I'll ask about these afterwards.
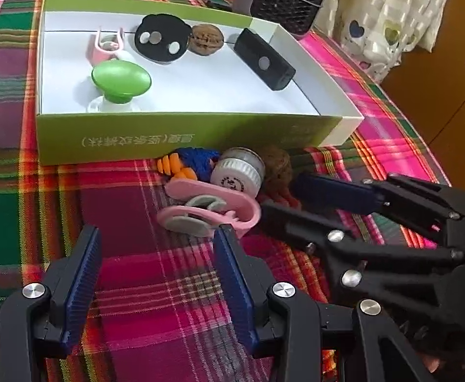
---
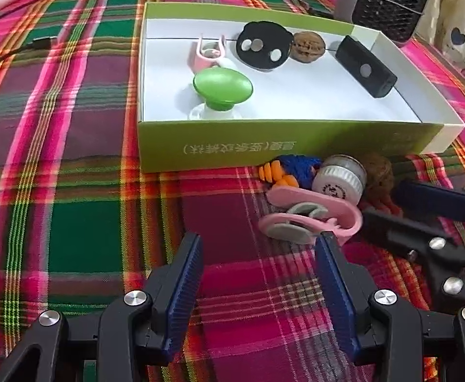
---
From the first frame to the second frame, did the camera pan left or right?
left
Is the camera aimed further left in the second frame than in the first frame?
yes
